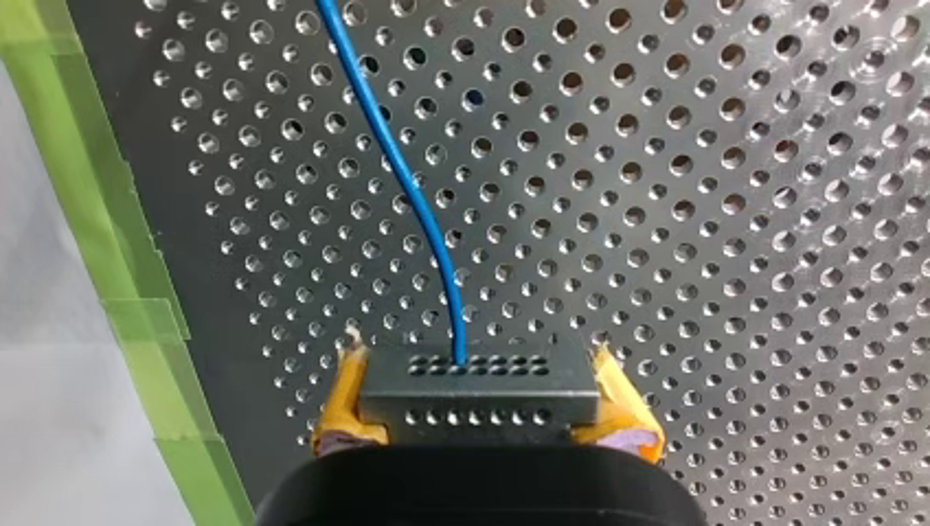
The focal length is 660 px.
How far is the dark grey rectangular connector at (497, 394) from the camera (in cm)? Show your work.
Real span ≈ 4.3 cm
Opposite edges: (363, 394), (597, 394)
Span in the image = 597 - 363 = 234 px
Distance from the camera = focal length × real span / span in the image = 660 × 4.3 / 234 = 12.1 cm
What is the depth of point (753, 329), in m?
0.31
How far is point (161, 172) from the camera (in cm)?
30.4
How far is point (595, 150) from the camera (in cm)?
27.5
